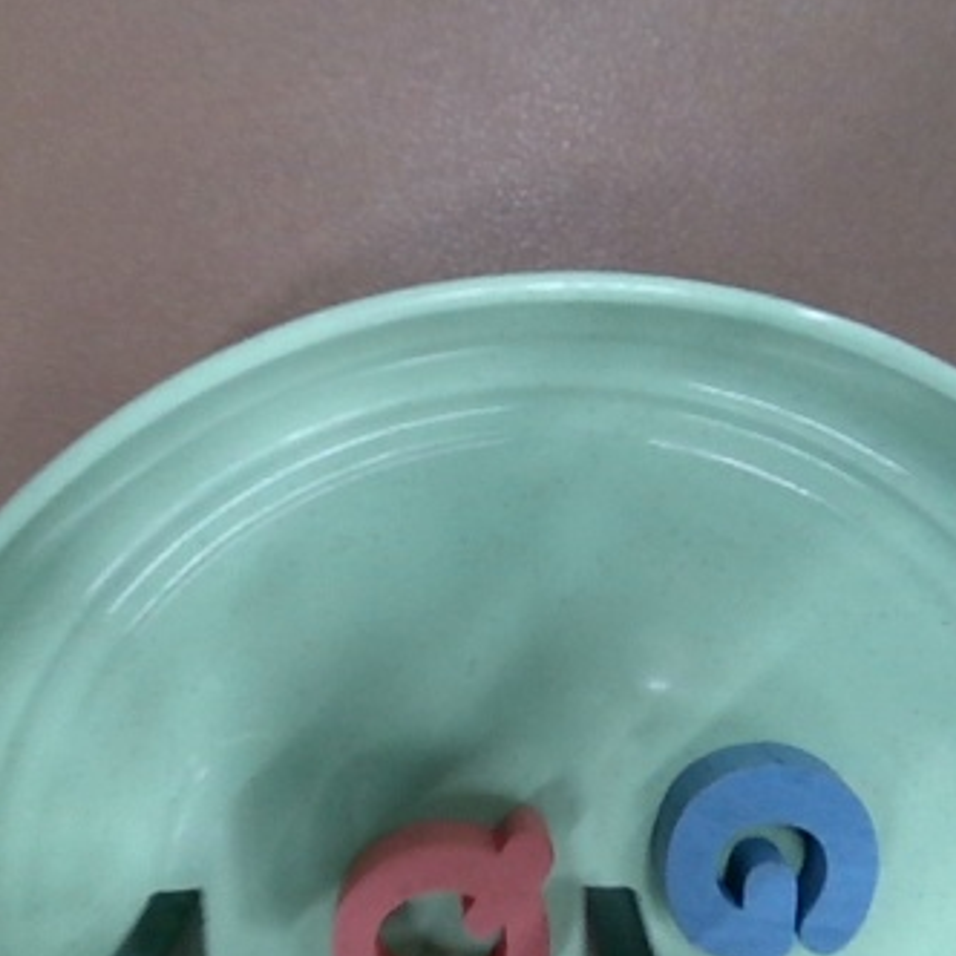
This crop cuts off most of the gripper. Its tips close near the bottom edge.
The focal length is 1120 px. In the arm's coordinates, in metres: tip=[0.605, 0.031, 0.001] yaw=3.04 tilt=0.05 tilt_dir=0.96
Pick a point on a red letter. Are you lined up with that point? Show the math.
Red letter: pixel (442, 925)
Going straight down, the gripper lands at: (390, 940)
Gap right in the picture: about 0.008 m
Gap up in the picture: about -0.001 m
Picture right, in the arm's axes = (cos(yaw), sin(yaw)) = (cos(3.04), sin(3.04)) = (-0.995, 0.101)
Picture up, in the arm's axes = (-sin(yaw), cos(yaw)) = (-0.101, -0.995)
Move = gap right * picture right + gap up * picture up = 0.008 * (-0.995, 0.101) + (-0.001) * (-0.101, -0.995) = (-0.008, 0.002) m
New position = tip + move = (0.605, 0.031) + (-0.008, 0.002) = (0.597, 0.033) m
Distance to move = sqrt((-0.008)^2 + 0.002^2) = 0.008 m
Lined up (within 0.02 m)? 0.008 < 0.02, so yes
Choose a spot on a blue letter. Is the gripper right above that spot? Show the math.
Blue letter: pixel (764, 853)
Going straight down, the gripper lands at: (390, 940)
Gap right in the picture: about 0.055 m
Gap up in the picture: about 0.012 m
Picture right, in the arm's axes = (cos(yaw), sin(yaw)) = (cos(3.04), sin(3.04)) = (-0.995, 0.101)
Picture up, in the arm's axes = (-sin(yaw), cos(yaw)) = (-0.101, -0.995)
Move = gap right * picture right + gap up * picture up = 0.055 * (-0.995, 0.101) + 0.012 * (-0.101, -0.995) = (-0.056, -0.006) m
New position = tip + move = (0.605, 0.031) + (-0.056, -0.006) = (0.549, 0.025) m
Distance to move = sqrt((-0.056)^2 + (-0.006)^2) = 0.056 m
Lined up (within 0.02 m)? 0.056 >= 0.02, so no
